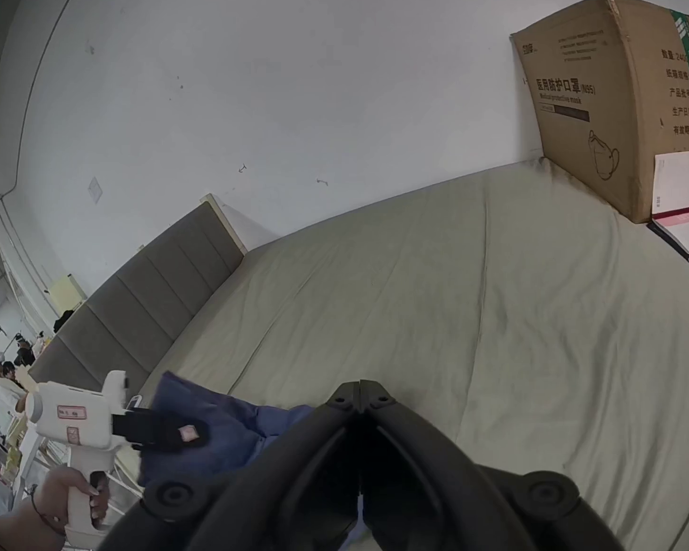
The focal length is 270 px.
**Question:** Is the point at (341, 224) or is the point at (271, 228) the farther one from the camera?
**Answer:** Of the point at (341, 224) and the point at (271, 228), the one with the larger depth is the point at (271, 228).

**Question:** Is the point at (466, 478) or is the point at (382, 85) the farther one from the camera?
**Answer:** Of the point at (466, 478) and the point at (382, 85), the one with the larger depth is the point at (382, 85).

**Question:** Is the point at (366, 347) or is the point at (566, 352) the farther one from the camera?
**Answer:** Of the point at (366, 347) and the point at (566, 352), the one with the larger depth is the point at (366, 347).

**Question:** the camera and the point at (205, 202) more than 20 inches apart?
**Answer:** Yes

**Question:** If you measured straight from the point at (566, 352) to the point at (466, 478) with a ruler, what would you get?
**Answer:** Taking depth into account, the point at (566, 352) and the point at (466, 478) are 14.3 inches apart.

